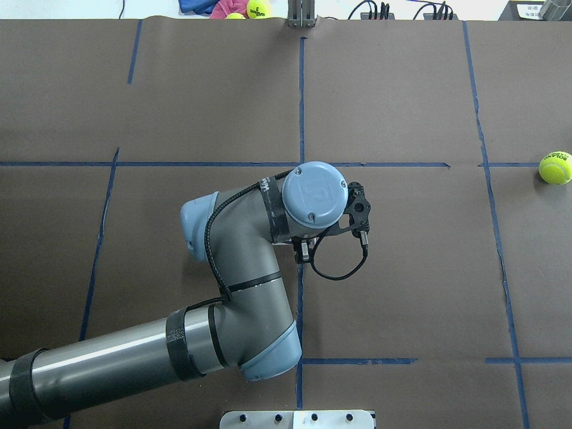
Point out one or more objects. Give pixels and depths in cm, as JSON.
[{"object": "Roland Garros tennis ball", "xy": [556, 167], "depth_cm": 83.6}, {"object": "pink cloth", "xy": [224, 8], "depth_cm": 115.8}, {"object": "blue cloth", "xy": [187, 7], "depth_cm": 117.4}, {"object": "spare yellow tennis ball", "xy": [256, 9], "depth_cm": 112.1}]
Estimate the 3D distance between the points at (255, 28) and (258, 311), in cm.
79.8
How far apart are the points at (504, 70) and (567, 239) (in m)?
0.421
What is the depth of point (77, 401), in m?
0.455
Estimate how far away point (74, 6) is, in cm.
119.1
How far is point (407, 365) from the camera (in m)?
0.757
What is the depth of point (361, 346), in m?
0.765
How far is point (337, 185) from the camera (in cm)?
47.0
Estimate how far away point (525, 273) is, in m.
0.818
